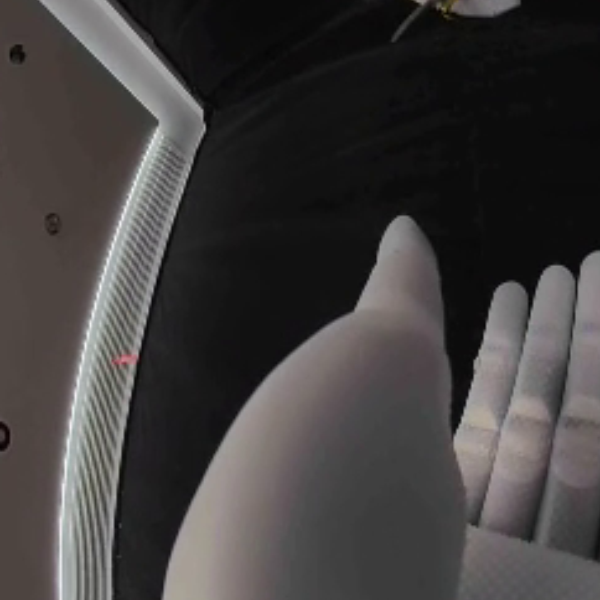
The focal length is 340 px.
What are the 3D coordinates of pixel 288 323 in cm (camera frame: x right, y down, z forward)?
(-2.8, 4.7, 87.4)

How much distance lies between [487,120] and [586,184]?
0.290m

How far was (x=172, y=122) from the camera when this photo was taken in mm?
1537

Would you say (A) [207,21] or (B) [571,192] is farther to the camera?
(A) [207,21]

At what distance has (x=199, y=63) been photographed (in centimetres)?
150.0

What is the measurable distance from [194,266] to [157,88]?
0.751 m

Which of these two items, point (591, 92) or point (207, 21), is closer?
point (591, 92)

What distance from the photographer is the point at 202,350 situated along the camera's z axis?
3.504 feet

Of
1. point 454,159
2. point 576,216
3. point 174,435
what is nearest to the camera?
point 576,216

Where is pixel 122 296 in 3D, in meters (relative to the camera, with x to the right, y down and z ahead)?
(-0.716, -0.029, 1.310)

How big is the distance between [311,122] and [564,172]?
0.845 meters

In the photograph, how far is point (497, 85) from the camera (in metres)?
0.722

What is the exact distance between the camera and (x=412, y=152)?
2.686ft

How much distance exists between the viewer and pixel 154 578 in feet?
2.963

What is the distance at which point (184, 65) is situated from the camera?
151.3 cm

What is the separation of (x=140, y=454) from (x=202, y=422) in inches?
14.31

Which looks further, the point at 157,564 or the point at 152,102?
the point at 152,102

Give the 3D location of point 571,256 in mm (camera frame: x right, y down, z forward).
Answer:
(483, -82, 477)

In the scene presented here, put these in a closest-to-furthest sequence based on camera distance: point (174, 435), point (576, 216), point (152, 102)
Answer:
point (576, 216)
point (174, 435)
point (152, 102)

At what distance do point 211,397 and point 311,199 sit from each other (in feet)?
1.768

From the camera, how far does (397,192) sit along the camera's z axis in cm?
79.9

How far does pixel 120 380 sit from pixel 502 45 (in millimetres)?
1569

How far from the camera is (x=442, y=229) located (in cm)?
67.9
